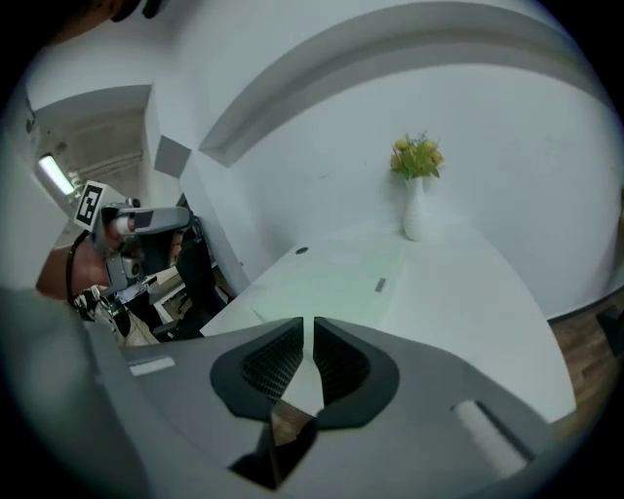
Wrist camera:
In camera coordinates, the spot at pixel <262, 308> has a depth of 15.4 inches.
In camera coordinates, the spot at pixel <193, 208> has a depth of 34.8 inches.
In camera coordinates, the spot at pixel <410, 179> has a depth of 14.6 inches.
